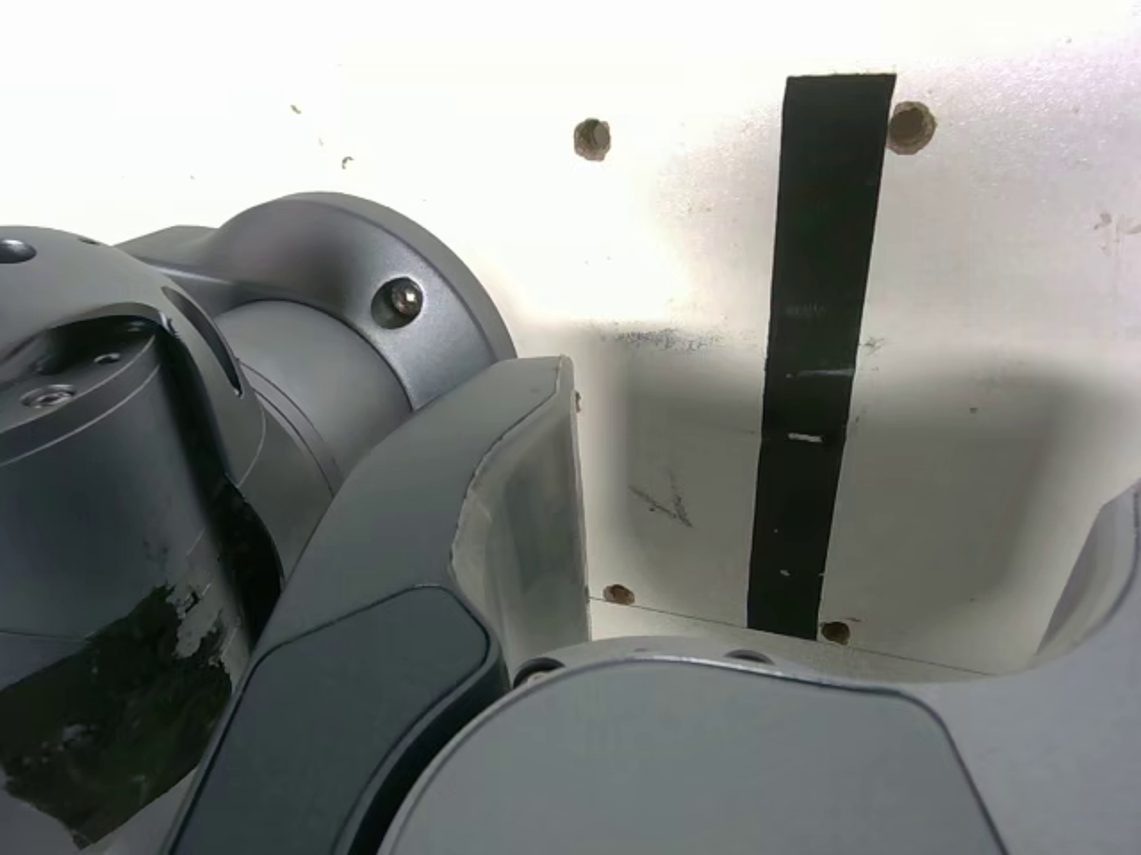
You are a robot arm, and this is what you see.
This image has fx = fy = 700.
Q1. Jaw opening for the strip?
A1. 2.0 centimeters.

